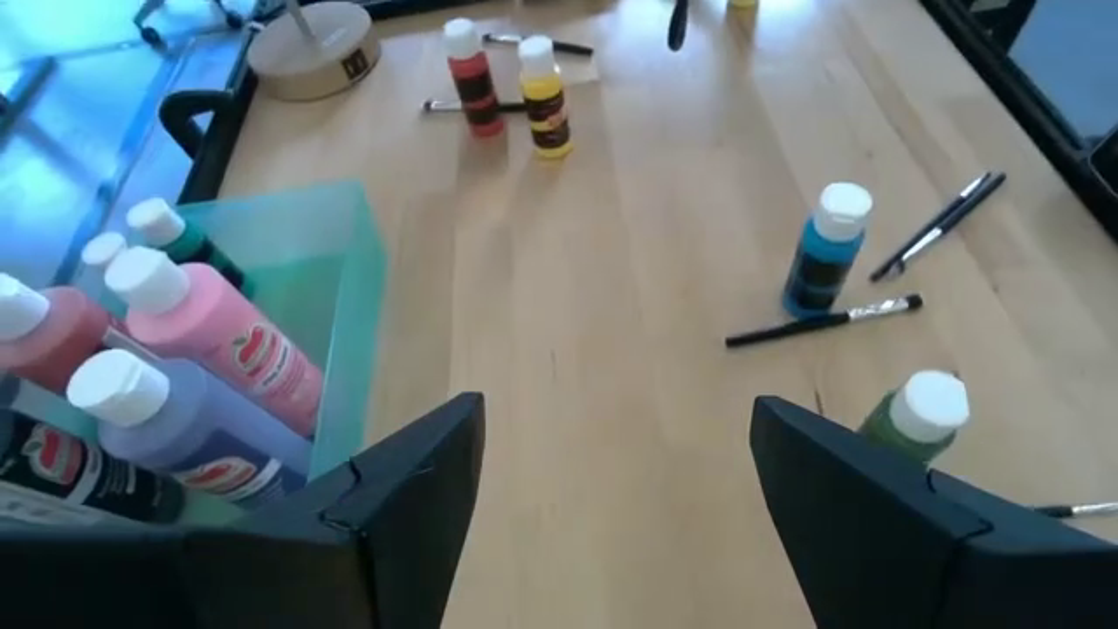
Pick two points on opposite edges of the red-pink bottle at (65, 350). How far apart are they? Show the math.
Physical size ≈ 5.4 cm
Opposite edges: (57, 391), (78, 290)
Size in pixels = √((78 - 57)² + (391 - 290)²) = 103 px
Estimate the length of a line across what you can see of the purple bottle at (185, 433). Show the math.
Physical size ≈ 4.6 cm
Opposite edges: (170, 471), (211, 375)
Size in pixels = √((211 - 170)² + (471 - 375)²) = 104 px
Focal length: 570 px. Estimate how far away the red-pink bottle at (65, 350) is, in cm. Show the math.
Distance = focal length × physical size / size in pixels = 570 × 5.4 / 103 = 29.9 cm
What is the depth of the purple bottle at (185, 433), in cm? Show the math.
Distance = focal length × physical size / size in pixels = 570 × 4.6 / 104 = 25.2 cm
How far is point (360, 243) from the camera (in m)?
0.410
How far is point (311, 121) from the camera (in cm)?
58.6
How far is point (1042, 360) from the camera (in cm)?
34.9
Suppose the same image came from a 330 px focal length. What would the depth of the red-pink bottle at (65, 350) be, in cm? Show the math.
Distance = focal length × physical size / size in pixels = 330 × 5.4 / 103 = 17.3 cm
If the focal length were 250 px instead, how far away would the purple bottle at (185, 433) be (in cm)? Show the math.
Distance = focal length × physical size / size in pixels = 250 × 4.6 / 104 = 11.1 cm
